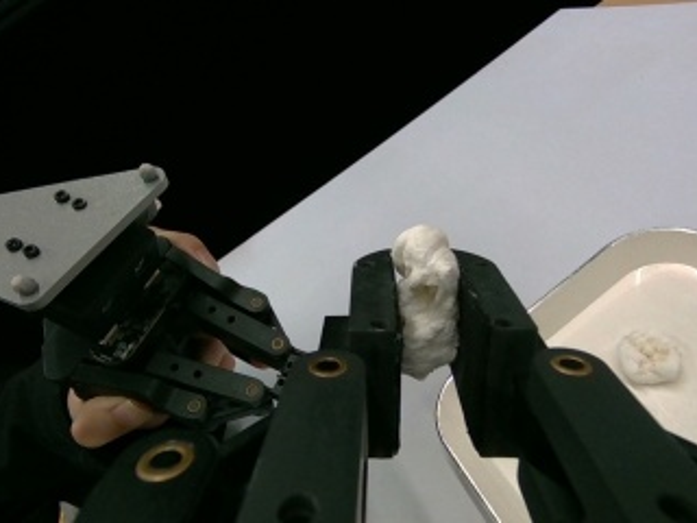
- How much distance separates the camera from the tray located at 680,253? Report lengths in mm.
- about 211mm
- Is the spot at pixel 290,286 set back farther from the camera than the spot at pixel 497,201?
- yes
- Work out how much farther the spot at pixel 521,275 lies from the camera than the spot at pixel 493,412 does. Report lengths in mm.
- about 193mm
- What is the distance between the camera and the spot at pixel 29,430? Report lengths in mm.
- about 278mm
- Compare the depth of the spot at pixel 120,273 and the spot at pixel 247,343; which is closer to the camera?
- the spot at pixel 120,273
